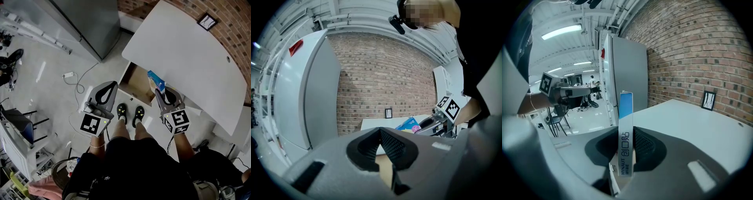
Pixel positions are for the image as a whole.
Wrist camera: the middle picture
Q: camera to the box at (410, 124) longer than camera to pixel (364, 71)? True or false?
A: False
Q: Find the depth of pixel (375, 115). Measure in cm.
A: 84.8 centimetres.
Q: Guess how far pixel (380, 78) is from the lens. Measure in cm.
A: That's 89.0 centimetres.
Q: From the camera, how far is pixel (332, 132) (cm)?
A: About 51.7 centimetres.
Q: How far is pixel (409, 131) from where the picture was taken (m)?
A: 0.196 metres or so.
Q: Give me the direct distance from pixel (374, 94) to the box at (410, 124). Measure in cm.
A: Just about 70.0 centimetres.
